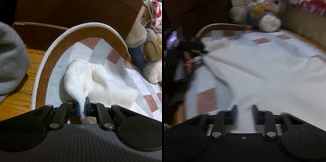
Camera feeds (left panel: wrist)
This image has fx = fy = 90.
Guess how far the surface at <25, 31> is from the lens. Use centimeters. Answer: 19.7cm
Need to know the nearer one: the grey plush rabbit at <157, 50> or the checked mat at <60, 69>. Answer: The checked mat
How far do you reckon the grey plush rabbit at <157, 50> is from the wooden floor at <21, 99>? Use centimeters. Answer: 48.6cm
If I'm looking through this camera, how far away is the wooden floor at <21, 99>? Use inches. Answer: 5.5in
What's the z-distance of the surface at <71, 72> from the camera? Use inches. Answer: 5.6in
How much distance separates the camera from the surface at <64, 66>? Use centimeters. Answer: 16.4cm
